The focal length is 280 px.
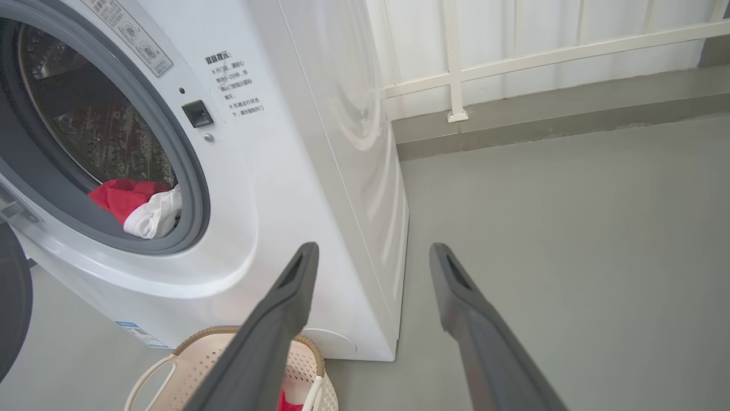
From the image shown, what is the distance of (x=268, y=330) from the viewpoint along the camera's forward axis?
7.2 cm

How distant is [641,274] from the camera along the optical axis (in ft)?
1.681

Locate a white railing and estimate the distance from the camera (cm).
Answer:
[456, 63], 99.5 cm

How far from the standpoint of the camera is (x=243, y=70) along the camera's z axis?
0.684 ft

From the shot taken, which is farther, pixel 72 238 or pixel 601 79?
pixel 601 79

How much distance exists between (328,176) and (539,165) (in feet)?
2.740

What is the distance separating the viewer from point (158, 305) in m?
0.489

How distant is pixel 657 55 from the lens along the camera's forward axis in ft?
3.131

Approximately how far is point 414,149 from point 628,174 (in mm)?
650

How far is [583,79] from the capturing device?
106.0 cm

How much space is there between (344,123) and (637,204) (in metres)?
0.739

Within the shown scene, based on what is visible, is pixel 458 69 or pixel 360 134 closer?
pixel 360 134

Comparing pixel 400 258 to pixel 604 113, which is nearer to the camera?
pixel 400 258

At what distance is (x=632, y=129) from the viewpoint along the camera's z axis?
0.877 metres

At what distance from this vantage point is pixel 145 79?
0.247 m

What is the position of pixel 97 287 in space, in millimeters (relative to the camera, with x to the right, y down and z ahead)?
(-484, 103, 494)

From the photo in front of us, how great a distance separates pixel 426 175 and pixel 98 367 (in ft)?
3.635

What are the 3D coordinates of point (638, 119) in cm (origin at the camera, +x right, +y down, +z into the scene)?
(88.3, -36.2, 86.6)
